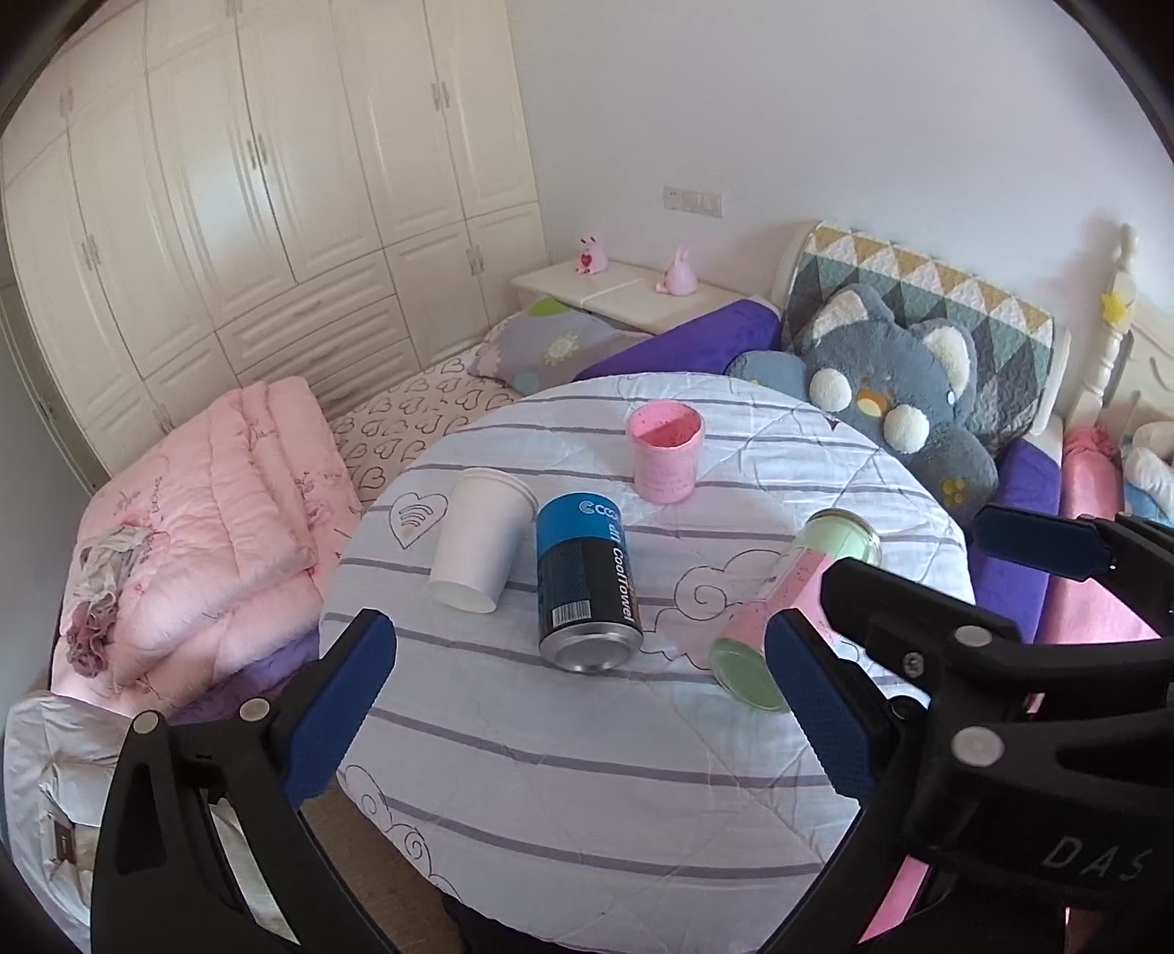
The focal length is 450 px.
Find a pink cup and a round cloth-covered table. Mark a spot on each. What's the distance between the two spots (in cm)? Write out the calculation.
Pink cup: at (666, 452), depth: about 34.7 cm
Round cloth-covered table: at (588, 793), depth: about 22.0 cm
Difference in the image plane: about 21.6 cm
Depth difference = 34.7 - 22.0 = 12.7 cm
Total distance = sqrt(difference in the image plane^2 + depth difference^2) = sqrt(21.6^2 + 12.7^2) = 25.1 cm
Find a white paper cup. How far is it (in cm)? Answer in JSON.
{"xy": [481, 540], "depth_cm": 31.3}
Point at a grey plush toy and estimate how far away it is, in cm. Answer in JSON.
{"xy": [896, 397], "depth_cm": 70.1}
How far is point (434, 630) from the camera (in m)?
0.32
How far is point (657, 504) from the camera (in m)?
0.39
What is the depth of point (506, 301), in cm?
209.6
